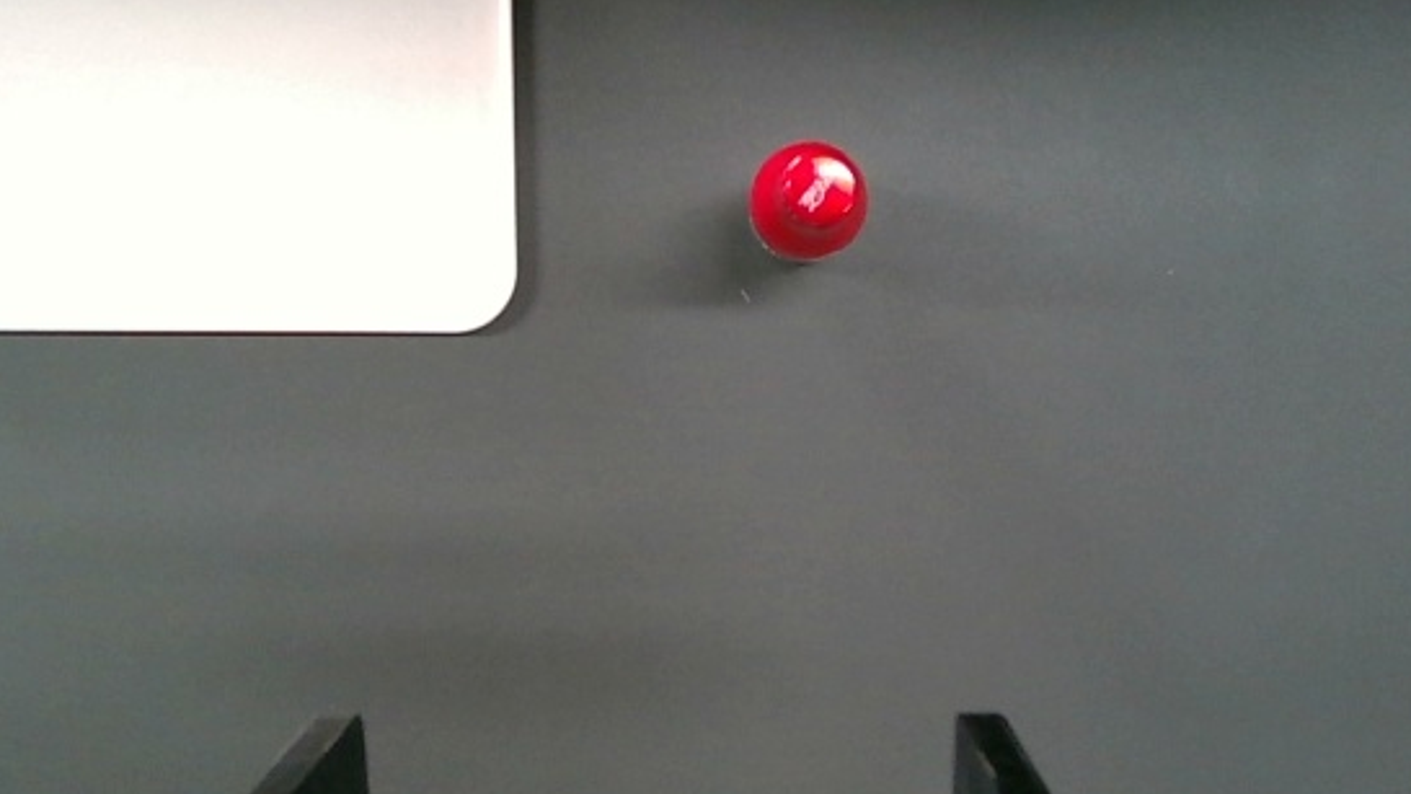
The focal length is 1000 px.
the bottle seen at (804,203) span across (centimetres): 5.2
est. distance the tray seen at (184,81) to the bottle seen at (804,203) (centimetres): 35.2
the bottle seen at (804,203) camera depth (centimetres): 41.3
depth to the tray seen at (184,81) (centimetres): 52.9
